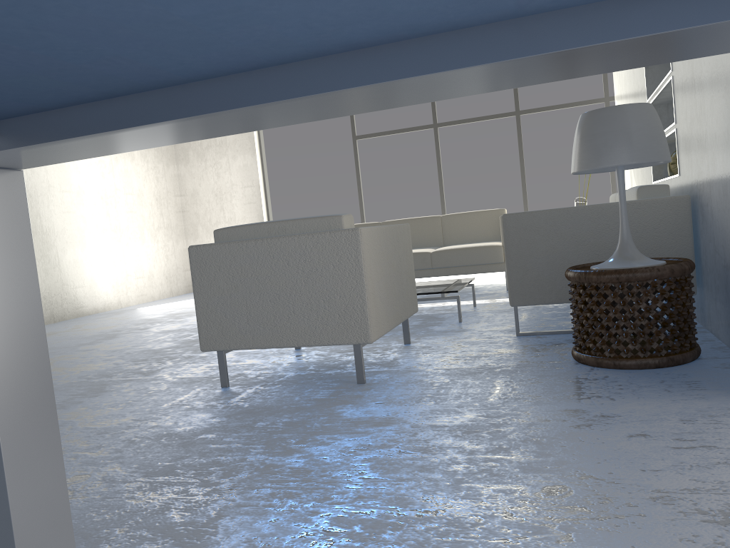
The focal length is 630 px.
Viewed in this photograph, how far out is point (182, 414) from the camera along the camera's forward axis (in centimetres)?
225

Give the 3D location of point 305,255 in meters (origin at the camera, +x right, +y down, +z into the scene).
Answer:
(-0.23, -0.07, 2.42)

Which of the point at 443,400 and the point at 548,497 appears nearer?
the point at 548,497

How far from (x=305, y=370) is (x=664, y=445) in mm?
1598

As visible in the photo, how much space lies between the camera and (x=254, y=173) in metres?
8.12

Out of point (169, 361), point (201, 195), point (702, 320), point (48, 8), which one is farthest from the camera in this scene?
point (201, 195)

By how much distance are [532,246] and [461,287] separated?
848 millimetres

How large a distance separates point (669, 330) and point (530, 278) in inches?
32.5

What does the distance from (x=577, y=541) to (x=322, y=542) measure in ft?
1.52

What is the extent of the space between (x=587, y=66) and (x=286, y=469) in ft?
4.15

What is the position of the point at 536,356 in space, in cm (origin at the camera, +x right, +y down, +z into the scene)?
(70, 34, 257)

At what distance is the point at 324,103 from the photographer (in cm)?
68

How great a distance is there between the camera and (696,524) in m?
1.12

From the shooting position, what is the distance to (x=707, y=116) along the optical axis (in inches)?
95.2

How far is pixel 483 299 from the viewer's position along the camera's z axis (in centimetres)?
459

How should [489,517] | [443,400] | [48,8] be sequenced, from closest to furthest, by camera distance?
[48,8]
[489,517]
[443,400]

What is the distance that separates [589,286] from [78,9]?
211 cm

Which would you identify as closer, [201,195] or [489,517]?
[489,517]

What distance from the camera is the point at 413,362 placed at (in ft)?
8.90

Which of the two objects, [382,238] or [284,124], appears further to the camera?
[382,238]

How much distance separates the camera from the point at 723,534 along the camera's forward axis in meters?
1.08

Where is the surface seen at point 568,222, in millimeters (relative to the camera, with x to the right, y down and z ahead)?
(926, -232, 2877)

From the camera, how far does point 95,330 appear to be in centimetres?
519
